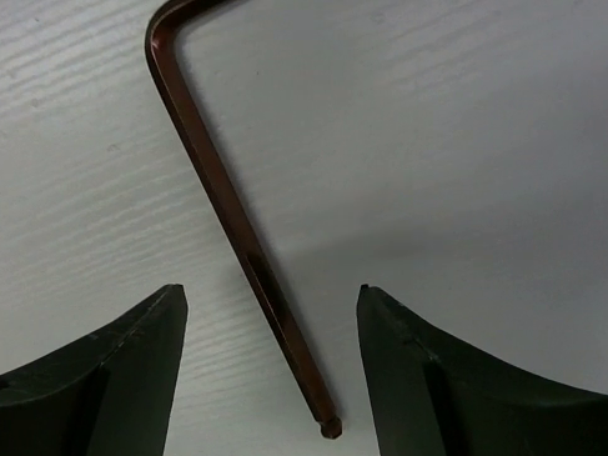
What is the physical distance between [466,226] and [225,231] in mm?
77

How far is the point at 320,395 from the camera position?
176 millimetres

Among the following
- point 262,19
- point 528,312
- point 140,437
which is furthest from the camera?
point 528,312

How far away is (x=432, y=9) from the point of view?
0.466ft

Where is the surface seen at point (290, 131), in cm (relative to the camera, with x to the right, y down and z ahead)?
(-0.4, -3.0, 15.3)

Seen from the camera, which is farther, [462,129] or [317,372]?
[317,372]

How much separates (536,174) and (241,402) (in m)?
0.13

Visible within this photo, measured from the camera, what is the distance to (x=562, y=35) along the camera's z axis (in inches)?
5.63

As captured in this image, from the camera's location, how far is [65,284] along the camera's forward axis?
17.1 cm

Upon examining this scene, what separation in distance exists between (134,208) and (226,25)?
66 millimetres

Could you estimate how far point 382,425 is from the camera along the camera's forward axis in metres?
0.12

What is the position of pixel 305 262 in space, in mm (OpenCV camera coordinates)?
(0, 12, 166)

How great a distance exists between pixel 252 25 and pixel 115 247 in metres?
0.09

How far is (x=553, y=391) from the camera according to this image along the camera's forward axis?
0.07 m

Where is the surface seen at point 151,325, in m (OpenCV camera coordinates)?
(-0.035, 0.022, 0.109)

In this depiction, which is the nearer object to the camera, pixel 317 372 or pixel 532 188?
pixel 532 188

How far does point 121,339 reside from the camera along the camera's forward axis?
0.10 m

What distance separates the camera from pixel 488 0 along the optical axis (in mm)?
141

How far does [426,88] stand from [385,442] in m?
0.10

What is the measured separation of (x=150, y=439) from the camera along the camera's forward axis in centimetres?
10.9

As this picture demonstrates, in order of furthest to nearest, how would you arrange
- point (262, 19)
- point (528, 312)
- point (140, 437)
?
1. point (528, 312)
2. point (262, 19)
3. point (140, 437)

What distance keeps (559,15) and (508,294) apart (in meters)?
0.09
